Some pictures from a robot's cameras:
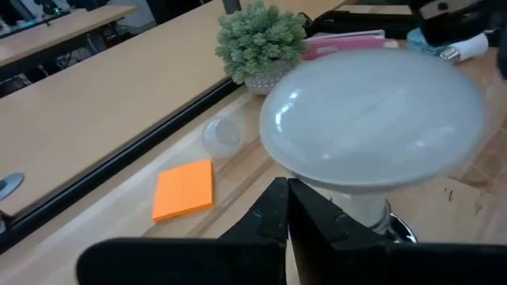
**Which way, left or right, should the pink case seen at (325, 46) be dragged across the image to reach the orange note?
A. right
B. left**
B. left

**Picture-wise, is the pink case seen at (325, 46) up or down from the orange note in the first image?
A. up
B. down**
A. up

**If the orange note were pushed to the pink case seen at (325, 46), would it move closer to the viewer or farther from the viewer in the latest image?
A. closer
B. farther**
B. farther

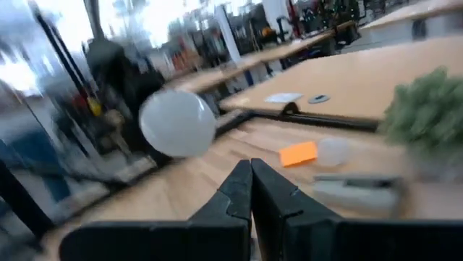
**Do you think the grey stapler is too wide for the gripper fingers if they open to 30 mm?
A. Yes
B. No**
A. Yes

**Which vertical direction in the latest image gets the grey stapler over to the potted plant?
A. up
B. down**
A. up

